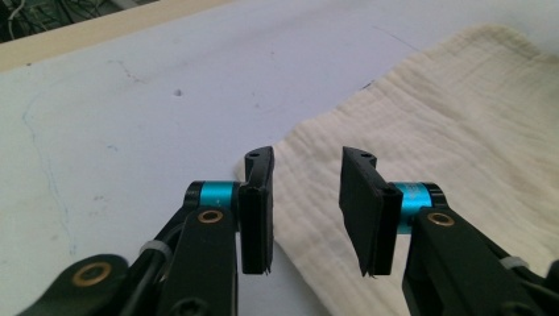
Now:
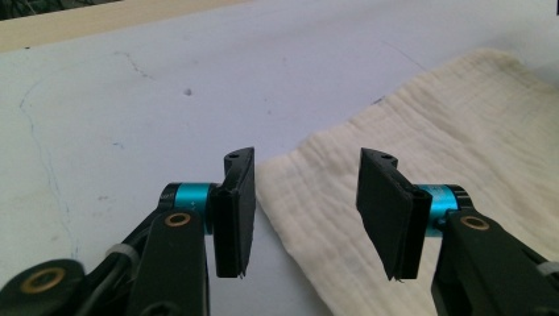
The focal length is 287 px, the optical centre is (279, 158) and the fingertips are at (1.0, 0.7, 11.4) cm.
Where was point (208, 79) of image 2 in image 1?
[198, 79]
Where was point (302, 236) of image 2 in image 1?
[288, 223]
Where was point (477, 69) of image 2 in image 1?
[474, 44]
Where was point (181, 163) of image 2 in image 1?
[171, 161]
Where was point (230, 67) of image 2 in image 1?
[218, 66]
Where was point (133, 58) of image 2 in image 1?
[126, 65]
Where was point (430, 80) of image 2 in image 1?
[421, 61]
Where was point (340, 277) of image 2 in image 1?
[325, 260]
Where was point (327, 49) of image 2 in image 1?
[315, 39]
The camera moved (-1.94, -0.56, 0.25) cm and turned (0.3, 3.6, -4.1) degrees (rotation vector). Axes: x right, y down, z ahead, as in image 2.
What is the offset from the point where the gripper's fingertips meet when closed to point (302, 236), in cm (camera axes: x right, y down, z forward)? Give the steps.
Same point in image 1: (288, 223)
Lens distortion: small
With the camera's turn undone = (288, 223) rotated by (-0.3, -3.6, 4.1) degrees = (265, 224)
Disparity in x = 265 - 302 = -37 px
Pixels from centre = 265 - 279 = -14 px
Depth = (focal length · move right - pixels from centre · move ahead) / disparity = (287 · (-1.94) - (-14) · 0.25) / (-37) = (-556.78 - (-3.5)) / (-37) = -553.28 / (-37) = 15.0 cm
Right of the camera = (x - centre x) · depth / focal length = (302 - 279) · 15.0 / 287 = 1.2 cm
Down from the camera = (y - centre y) · depth / focal length = (236 - 158) · 15.0 / 287 = 4.1 cm
From the fingertips = (right, down, depth) - fingertips = (1.2, 4.1, 15.0) - (1.0, 0.7, 11.4) = (0.2, 3.4, 3.6) cm
Between the fingers? no
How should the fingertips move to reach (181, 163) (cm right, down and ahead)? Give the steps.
Same point in image 1: (171, 161)
Lens distortion: small
With the camera's turn undone = (171, 161) rotated by (-0.3, -3.6, 4.1) degrees = (150, 154)
Disparity in x = 150 - 181 = -31 px
Pixels from centre = 150 - 279 = -129 px
Depth = (focal length · move right - pixels from centre · move ahead) / disparity = (287 · (-1.94) - (-129) · 0.25) / (-31) = (-556.78 - (-32.25)) / (-31) = -524.53 / (-31) = 16.9 cm
Right of the camera = (x - centre x) · depth / focal length = (181 - 279) · 16.9 / 287 = -5.8 cm
Down from the camera = (y - centre y) · depth / focal length = (163 - 158) · 16.9 / 287 = 0.3 cm
From the fingertips = (right, down, depth) - fingertips = (-5.8, 0.3, 16.9) - (1.0, 0.7, 11.4) = (-6.8, -0.4, 5.5) cm
Between the fingers? no
